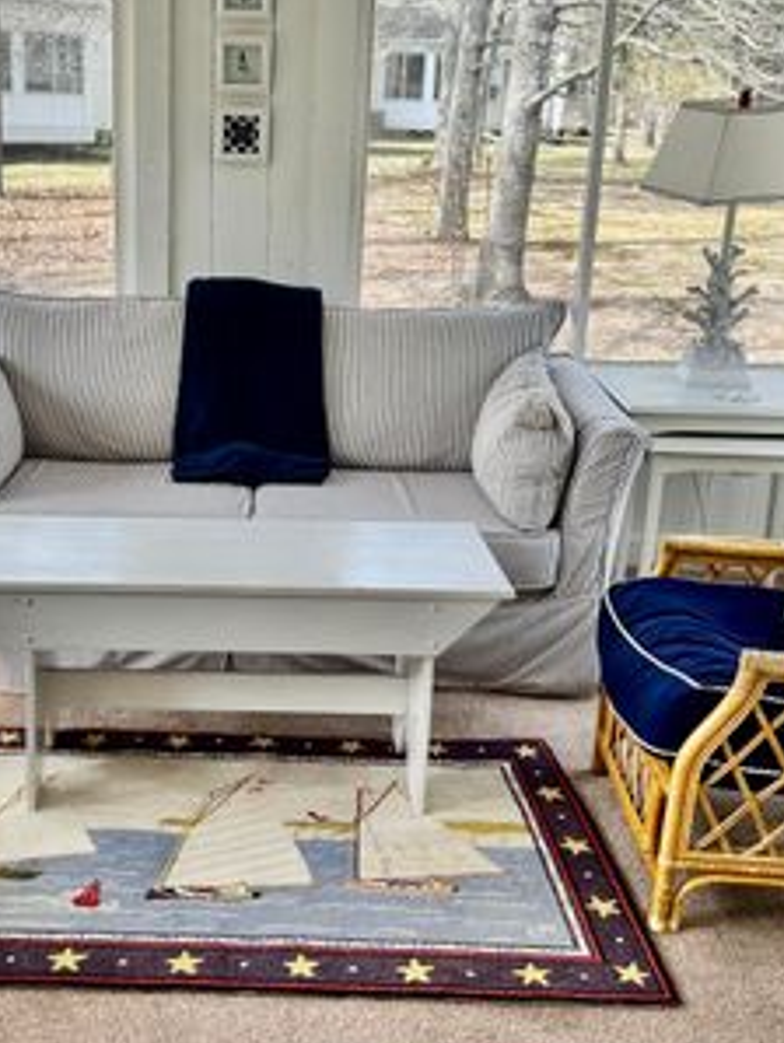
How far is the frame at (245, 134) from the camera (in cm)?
380.9
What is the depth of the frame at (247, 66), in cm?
375.6
